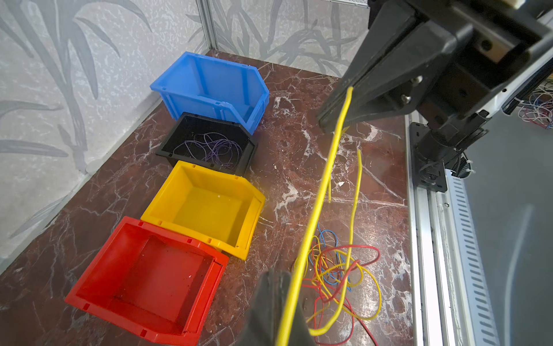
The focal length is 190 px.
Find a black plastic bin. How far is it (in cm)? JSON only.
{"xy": [193, 124], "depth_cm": 46.8}
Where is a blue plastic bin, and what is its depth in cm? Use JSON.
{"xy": [210, 87], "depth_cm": 57.6}
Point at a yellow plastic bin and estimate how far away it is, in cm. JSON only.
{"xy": [206, 203], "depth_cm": 41.9}
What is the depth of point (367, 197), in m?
0.439
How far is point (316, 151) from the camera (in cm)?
50.3
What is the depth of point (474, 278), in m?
0.356
